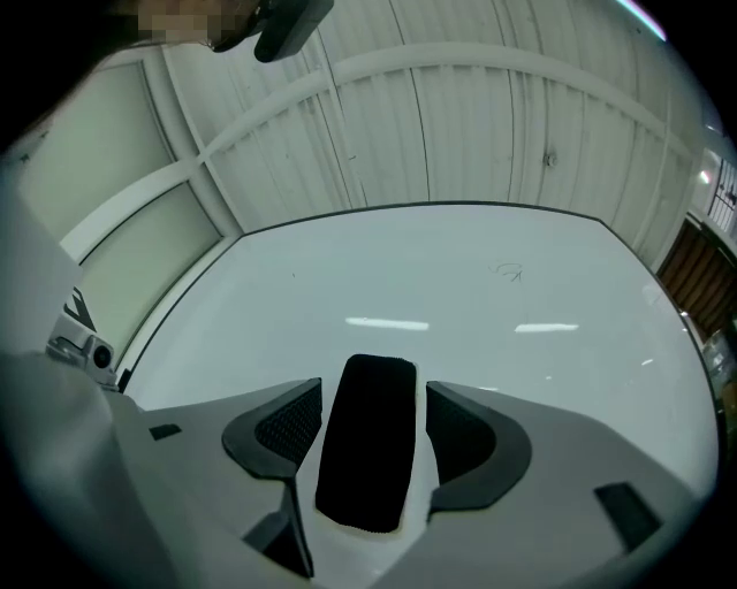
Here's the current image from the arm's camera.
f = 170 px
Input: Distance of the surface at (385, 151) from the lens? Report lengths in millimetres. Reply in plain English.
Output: 1112 mm from the camera.
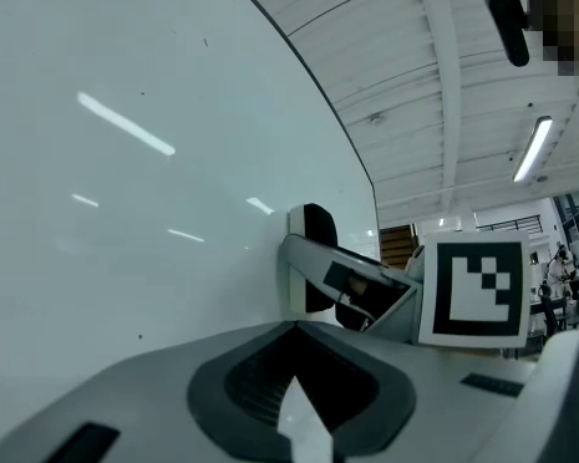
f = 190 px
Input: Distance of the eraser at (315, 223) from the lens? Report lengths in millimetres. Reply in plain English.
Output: 194 mm from the camera.
